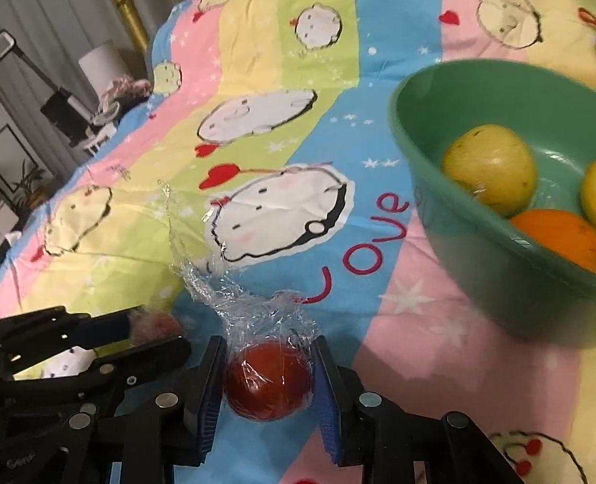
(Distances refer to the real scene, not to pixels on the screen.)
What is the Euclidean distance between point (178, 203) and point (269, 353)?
Approximately 20.3 centimeters.
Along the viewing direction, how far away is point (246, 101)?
It's roughly 40.1 centimeters from the lens.
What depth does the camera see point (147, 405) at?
Point (147, 405) sits about 6.6 centimeters away.
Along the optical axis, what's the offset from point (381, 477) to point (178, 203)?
It's 21.4 centimeters farther away.
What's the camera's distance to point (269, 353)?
It's 10.2 centimeters away.
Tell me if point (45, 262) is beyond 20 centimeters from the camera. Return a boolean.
True
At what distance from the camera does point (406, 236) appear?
Approximately 17.4 centimeters.
